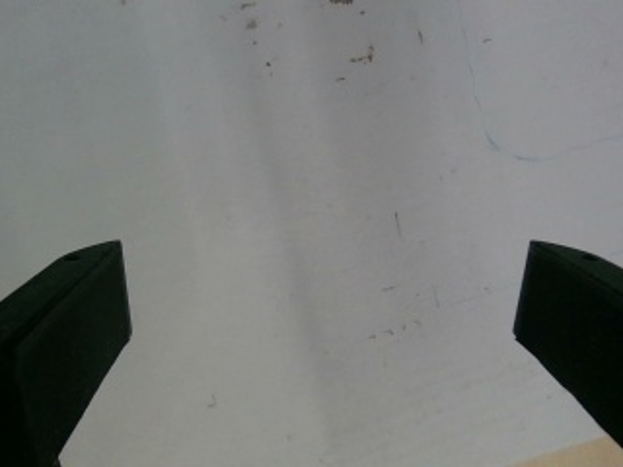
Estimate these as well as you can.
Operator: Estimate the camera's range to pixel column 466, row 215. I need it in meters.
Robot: Its depth is about 0.262 meters.
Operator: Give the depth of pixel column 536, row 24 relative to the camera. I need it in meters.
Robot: 0.252 meters or so.
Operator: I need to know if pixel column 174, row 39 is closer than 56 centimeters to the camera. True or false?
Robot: True
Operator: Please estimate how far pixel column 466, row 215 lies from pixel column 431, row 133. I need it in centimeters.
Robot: Somewhere around 5.4 centimeters.
